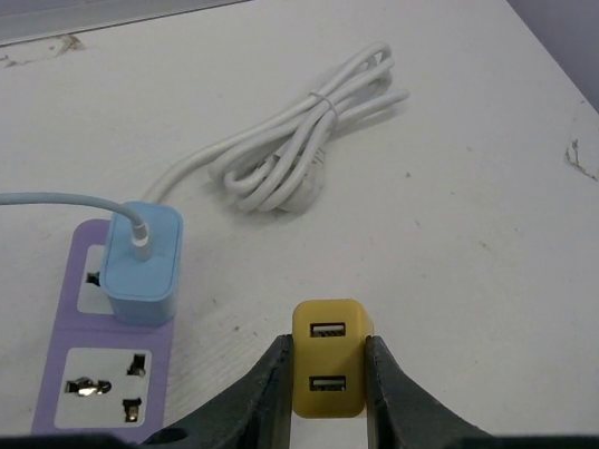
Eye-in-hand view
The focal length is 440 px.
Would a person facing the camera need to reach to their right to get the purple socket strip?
yes
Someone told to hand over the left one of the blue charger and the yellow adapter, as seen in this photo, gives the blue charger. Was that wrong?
no
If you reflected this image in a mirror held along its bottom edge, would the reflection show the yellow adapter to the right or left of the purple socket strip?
right
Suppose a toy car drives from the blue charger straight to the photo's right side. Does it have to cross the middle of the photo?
yes
